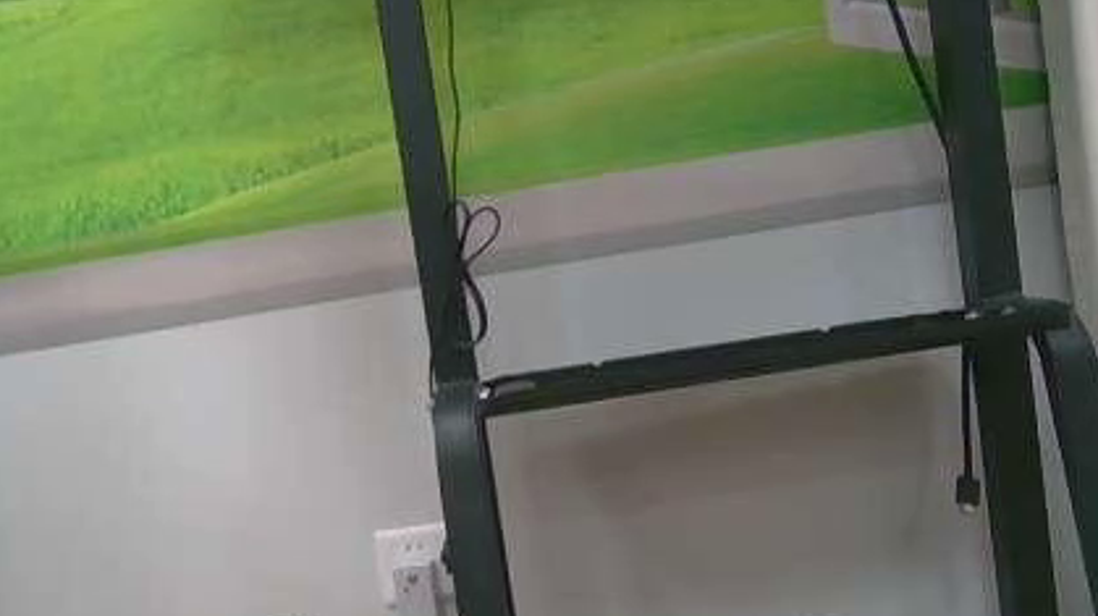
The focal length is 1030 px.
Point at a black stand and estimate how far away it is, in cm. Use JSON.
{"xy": [1004, 323], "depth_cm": 82.4}
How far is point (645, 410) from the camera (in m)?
1.114
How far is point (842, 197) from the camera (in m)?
1.088
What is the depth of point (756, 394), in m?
1.107
